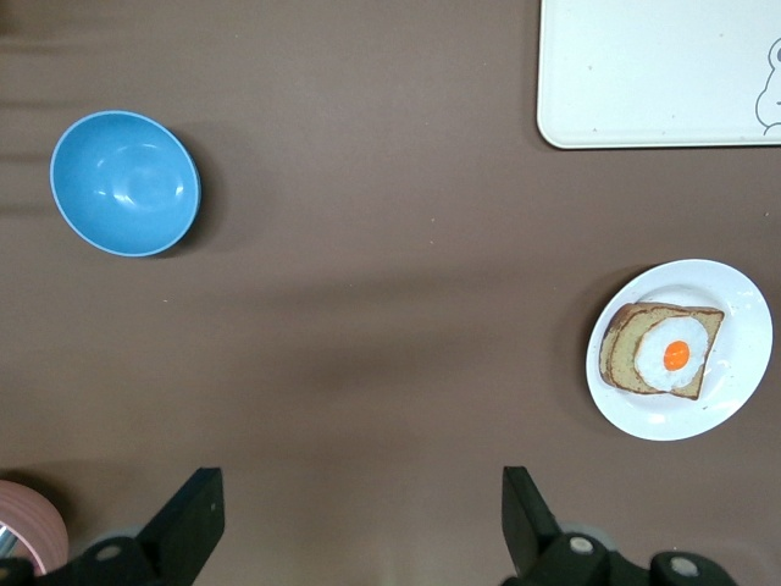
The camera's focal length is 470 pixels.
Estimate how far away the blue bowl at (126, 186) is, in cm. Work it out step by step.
True size ≈ 13.3 cm
Edges: (76, 231), (173, 134)
Size in pixels = √((173 - 76)² + (231 - 134)²) = 137 px
Depth = focal length · true size / size in pixels = 470 · 13.3 / 137 = 45.6 cm
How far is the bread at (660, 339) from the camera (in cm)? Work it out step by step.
True size ≈ 10.9 cm
Edges: (656, 394), (664, 304)
Size in pixels = √((664 - 656)² + (394 - 304)²) = 90 px
Depth = focal length · true size / size in pixels = 470 · 10.9 / 90 = 56.9 cm
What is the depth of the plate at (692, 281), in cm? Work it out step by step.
True size ≈ 22.6 cm
Edges: (609, 420), (750, 279)
Size in pixels = √((750 - 609)² + (420 - 279)²) = 199 px
Depth = focal length · true size / size in pixels = 470 · 22.6 / 199 = 53.4 cm
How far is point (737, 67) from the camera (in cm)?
50.2
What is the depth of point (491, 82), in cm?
49.2
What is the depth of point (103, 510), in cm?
57.9
